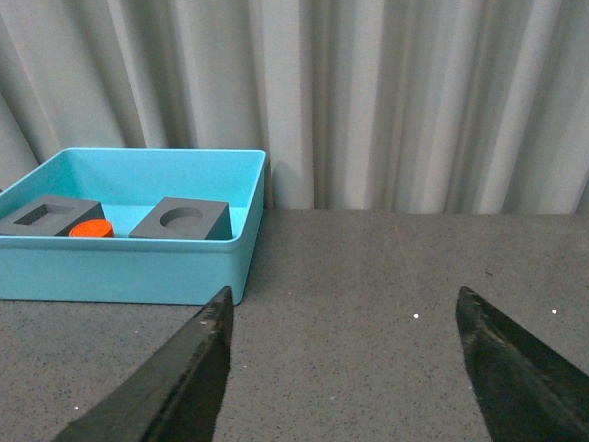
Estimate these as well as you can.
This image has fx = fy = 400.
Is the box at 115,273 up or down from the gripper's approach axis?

Down

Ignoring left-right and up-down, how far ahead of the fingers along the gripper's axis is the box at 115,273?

Roughly 26.7 centimetres

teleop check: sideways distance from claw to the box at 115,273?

Left by 21.9 centimetres

